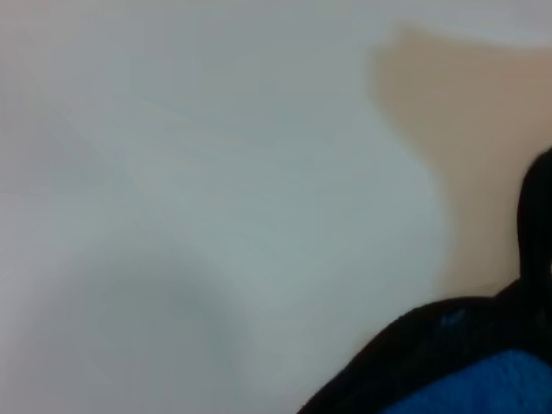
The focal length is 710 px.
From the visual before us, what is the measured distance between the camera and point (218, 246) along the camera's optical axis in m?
0.195

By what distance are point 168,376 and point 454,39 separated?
12.1 centimetres

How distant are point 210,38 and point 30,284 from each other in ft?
0.286

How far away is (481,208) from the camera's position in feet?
0.614

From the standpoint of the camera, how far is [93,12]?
0.221 m

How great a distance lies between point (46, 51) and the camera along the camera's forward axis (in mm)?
220

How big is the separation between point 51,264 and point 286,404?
77 mm

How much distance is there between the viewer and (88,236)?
201 mm

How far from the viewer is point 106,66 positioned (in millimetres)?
215

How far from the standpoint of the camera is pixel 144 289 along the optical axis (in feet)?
0.639

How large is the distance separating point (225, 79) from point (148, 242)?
5.2 centimetres

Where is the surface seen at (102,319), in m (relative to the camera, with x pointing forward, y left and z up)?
(0.194, 0.047, -0.031)

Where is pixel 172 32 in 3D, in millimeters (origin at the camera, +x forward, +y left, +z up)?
(214, 31, 52)

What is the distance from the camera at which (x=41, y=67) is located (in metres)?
0.218

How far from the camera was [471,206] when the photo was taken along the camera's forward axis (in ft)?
0.615

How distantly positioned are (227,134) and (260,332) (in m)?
0.057

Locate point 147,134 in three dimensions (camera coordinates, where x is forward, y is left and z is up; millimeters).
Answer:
(207, 37, 21)
